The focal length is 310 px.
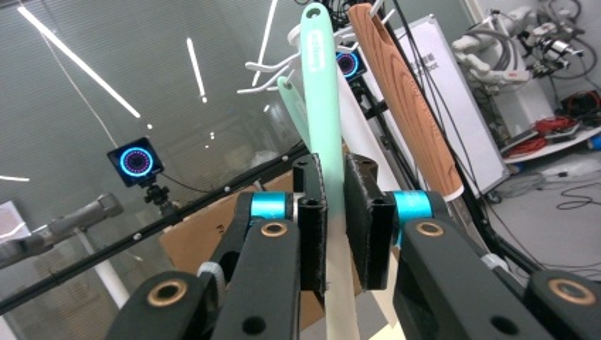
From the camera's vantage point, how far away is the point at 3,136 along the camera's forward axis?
2.154 meters

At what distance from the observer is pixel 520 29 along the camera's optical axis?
2547 mm

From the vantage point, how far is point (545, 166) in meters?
2.333

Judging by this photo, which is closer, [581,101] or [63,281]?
[63,281]

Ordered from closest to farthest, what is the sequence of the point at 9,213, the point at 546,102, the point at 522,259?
the point at 522,259 < the point at 9,213 < the point at 546,102

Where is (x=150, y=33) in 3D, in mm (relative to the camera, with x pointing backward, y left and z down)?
(-2420, 1187, -1076)

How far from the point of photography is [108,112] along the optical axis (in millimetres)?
2335

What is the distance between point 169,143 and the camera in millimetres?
2444

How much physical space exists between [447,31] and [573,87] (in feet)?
3.893

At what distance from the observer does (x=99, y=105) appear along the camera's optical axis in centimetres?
232.0

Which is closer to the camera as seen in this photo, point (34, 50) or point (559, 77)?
point (34, 50)

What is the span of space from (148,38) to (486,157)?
2.766 metres

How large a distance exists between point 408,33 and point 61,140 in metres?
2.447

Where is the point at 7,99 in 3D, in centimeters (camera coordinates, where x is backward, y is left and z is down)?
(-216.5, 207.3, -49.0)

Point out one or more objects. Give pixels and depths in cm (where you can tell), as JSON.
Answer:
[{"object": "brown handle", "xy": [403, 92]}, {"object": "mint spatula", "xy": [319, 92], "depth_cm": 11.8}]

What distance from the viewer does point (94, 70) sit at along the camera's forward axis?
7.580 feet

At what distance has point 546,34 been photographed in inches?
93.94

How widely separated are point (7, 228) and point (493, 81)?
146.85 inches
